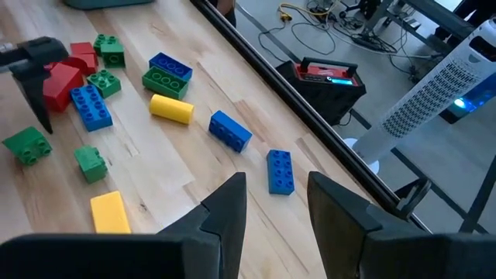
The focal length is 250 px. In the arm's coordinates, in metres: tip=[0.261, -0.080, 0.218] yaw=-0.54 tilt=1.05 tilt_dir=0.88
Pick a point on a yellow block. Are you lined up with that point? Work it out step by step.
Yellow block: at (107, 205)
Spot straight below the gripper: (210, 278)
Gap right in the picture: about -0.120 m
Gap up in the picture: about 0.056 m
Picture right, in the arm's axes = (cos(yaw), sin(yaw)) = (cos(-0.54), sin(-0.54)) = (0.858, -0.514)
Picture up, in the arm's axes = (-sin(yaw), cos(yaw)) = (0.514, 0.858)
Move = gap right * picture right + gap up * picture up = -0.120 * (0.858, -0.514) + 0.056 * (0.514, 0.858) = (-0.074, 0.110) m
New position = tip + move = (0.261, -0.080) + (-0.074, 0.110) = (0.187, 0.030) m
Distance to move = sqrt((-0.074)^2 + 0.110^2) = 0.133 m
Lined up (within 0.02 m)? 0.133 >= 0.02, so no
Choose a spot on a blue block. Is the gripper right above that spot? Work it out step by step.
Blue block: at (225, 127)
Spot straight below the gripper: (210, 278)
Gap right in the picture: about -0.003 m
Gap up in the picture: about 0.190 m
Picture right, in the arm's axes = (cos(yaw), sin(yaw)) = (cos(-0.54), sin(-0.54)) = (0.858, -0.514)
Picture up, in the arm's axes = (-sin(yaw), cos(yaw)) = (0.514, 0.858)
Move = gap right * picture right + gap up * picture up = -0.003 * (0.858, -0.514) + 0.190 * (0.514, 0.858) = (0.095, 0.165) m
New position = tip + move = (0.261, -0.080) + (0.095, 0.165) = (0.356, 0.085) m
Distance to move = sqrt(0.095^2 + 0.165^2) = 0.190 m
Lined up (within 0.02 m)? 0.190 >= 0.02, so no
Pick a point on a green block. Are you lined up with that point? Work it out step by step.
Green block: at (28, 144)
Spot straight below the gripper: (210, 278)
Gap right in the picture: about -0.220 m
Gap up in the picture: about 0.115 m
Picture right, in the arm's axes = (cos(yaw), sin(yaw)) = (cos(-0.54), sin(-0.54)) = (0.858, -0.514)
Picture up, in the arm's axes = (-sin(yaw), cos(yaw)) = (0.514, 0.858)
Move = gap right * picture right + gap up * picture up = -0.220 * (0.858, -0.514) + 0.115 * (0.514, 0.858) = (-0.130, 0.212) m
New position = tip + move = (0.261, -0.080) + (-0.130, 0.212) = (0.131, 0.132) m
Distance to move = sqrt((-0.130)^2 + 0.212^2) = 0.249 m
Lined up (within 0.02 m)? 0.249 >= 0.02, so no
